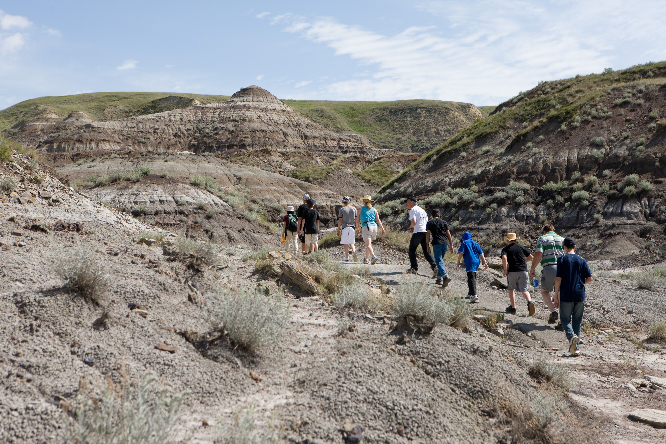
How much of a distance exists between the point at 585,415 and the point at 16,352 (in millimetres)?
5364

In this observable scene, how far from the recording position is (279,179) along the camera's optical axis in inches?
1620

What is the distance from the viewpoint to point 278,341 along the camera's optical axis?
13.9 ft

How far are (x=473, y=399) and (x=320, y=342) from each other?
1.67 metres

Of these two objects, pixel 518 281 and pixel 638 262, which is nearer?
pixel 518 281

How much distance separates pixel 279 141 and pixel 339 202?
3248 cm

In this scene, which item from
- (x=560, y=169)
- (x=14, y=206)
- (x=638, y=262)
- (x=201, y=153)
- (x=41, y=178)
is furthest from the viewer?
(x=201, y=153)

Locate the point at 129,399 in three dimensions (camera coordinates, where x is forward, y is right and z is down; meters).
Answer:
(2.62, -1.35, 1.18)

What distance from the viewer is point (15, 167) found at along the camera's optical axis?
29.8 feet

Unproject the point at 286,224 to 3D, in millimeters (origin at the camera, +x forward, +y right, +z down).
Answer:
(11219, -1314, 74)

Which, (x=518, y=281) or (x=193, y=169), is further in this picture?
(x=193, y=169)

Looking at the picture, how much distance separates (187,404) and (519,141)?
28.0 meters

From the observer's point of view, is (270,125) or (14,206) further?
(270,125)

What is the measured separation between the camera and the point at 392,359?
13.3ft

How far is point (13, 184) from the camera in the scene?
8.09 meters

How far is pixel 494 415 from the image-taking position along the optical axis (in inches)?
146

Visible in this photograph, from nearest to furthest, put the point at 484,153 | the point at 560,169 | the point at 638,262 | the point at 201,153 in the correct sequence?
the point at 638,262, the point at 560,169, the point at 484,153, the point at 201,153

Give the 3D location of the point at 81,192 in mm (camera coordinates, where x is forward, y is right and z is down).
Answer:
(11023, -7050, -816)

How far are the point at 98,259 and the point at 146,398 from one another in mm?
3137

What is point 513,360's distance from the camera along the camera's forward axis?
4887 mm

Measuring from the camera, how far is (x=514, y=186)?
22688mm

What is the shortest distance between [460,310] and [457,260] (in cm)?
357

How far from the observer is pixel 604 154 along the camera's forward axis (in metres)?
21.9
